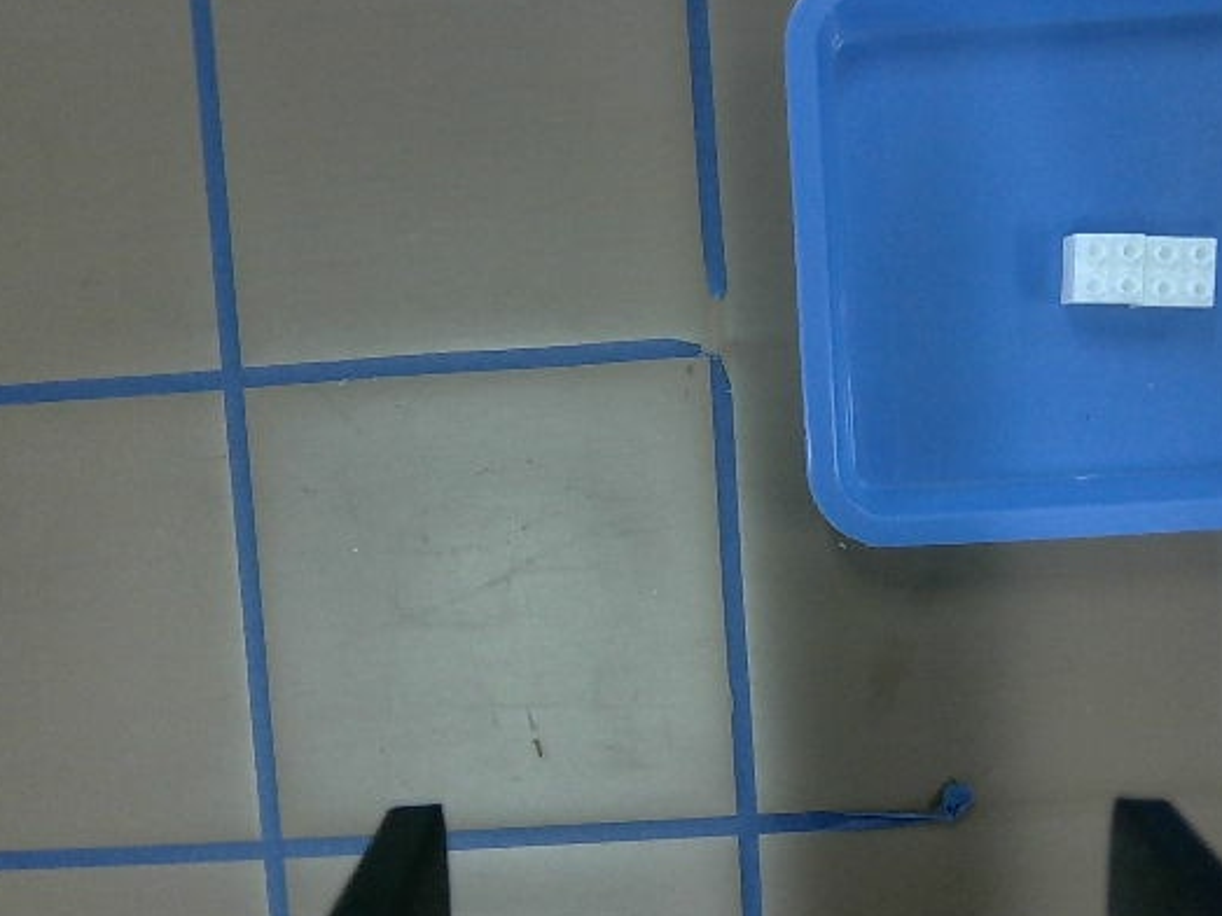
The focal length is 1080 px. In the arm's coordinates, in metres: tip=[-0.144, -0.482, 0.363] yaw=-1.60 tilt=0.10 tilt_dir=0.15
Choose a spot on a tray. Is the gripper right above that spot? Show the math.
Tray: pixel (991, 106)
Where the gripper would land: (746, 527)
Gap right in the image ≈ 0.121 m
Gap up in the image ≈ 0.201 m
Image right, in the arm's axes = (cos(yaw), sin(yaw)) = (cos(-1.60), sin(-1.60)) = (-0.029, -1.000)
Image up, in the arm's axes = (-sin(yaw), cos(yaw)) = (1.000, -0.029)
Move = gap right * image right + gap up * image up = 0.121 * (-0.029, -1.000) + 0.201 * (1.000, -0.029) = (0.197, -0.127) m
New position = tip + move = (-0.144, -0.482) + (0.197, -0.127) = (0.053, -0.609) m
Length of the move = sqrt(0.197^2 + (-0.127)^2) = 0.234 m
Lined up (within 0.02 m)? 0.234 >= 0.02, so no
